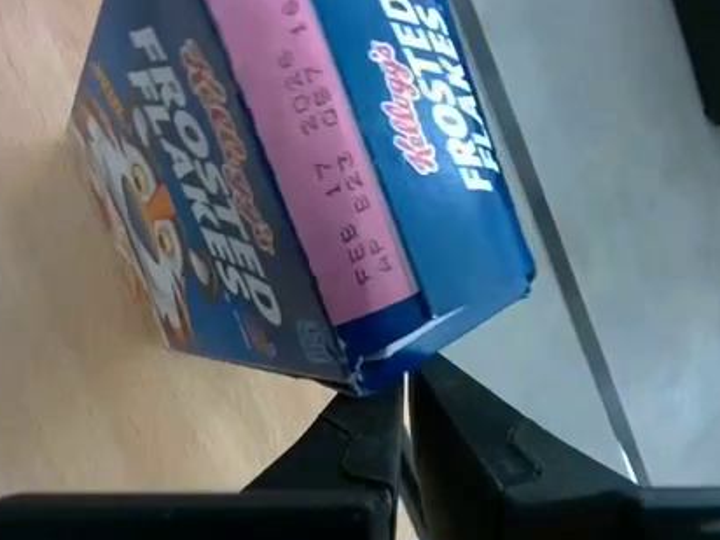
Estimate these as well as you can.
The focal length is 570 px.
### Distance between pixel (215, 472) and pixel (14, 193) please
(Unit: cm) Digits only.
10.5

### How far away does pixel (215, 472) sit from the point where this was shot? (Unit: cm) Digits only.
18.6

### Who is nearer to the camera, pixel (416, 11) or pixel (626, 123)?
pixel (416, 11)

### Pixel (593, 303) — depth? (Unit: cm) Digits only.
167.7

### Tell me the distance from the viewpoint to pixel (25, 238). (Unit: cm) Digits only.
16.4

